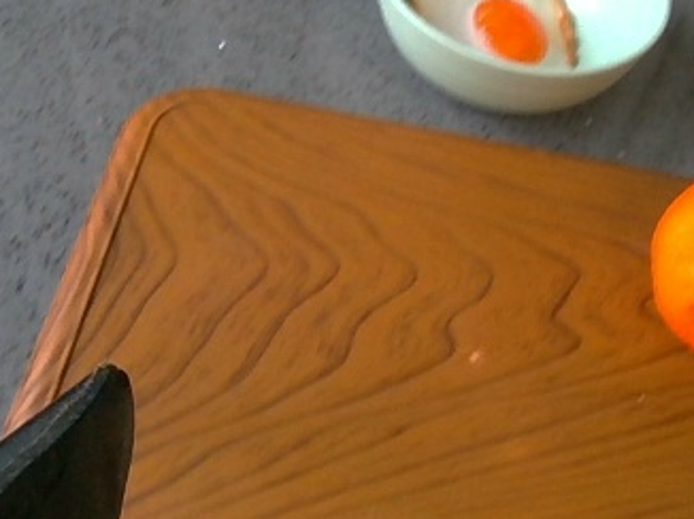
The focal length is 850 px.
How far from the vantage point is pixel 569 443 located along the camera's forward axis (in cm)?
28.5

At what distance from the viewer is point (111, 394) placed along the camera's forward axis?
96mm

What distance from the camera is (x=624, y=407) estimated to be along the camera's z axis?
0.293m

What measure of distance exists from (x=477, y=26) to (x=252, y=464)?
21.1 centimetres

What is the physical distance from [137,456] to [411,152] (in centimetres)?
15.6

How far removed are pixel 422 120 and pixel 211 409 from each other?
6.35 inches

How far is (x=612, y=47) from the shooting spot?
0.368 metres

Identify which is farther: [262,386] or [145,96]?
[145,96]

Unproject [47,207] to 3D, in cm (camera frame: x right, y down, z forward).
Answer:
(-11.1, -2.0, 32.1)

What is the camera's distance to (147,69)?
365 millimetres

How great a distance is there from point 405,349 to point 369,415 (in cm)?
2.7

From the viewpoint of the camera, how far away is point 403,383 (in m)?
0.289

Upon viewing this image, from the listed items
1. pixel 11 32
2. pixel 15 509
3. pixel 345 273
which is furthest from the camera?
pixel 11 32

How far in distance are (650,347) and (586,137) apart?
110 mm

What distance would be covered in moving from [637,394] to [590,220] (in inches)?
2.91

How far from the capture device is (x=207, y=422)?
27.6 cm

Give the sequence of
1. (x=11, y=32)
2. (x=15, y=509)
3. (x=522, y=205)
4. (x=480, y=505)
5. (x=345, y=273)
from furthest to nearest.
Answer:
(x=11, y=32) > (x=522, y=205) > (x=345, y=273) > (x=480, y=505) > (x=15, y=509)

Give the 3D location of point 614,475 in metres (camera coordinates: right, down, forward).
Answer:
(0.089, 0.071, 0.280)

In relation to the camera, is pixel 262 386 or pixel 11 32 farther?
pixel 11 32

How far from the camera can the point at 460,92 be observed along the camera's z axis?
34.1 centimetres

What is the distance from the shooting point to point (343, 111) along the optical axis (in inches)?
14.41

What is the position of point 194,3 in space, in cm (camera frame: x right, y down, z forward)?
(-7.0, -11.9, 39.1)

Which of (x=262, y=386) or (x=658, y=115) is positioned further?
(x=658, y=115)
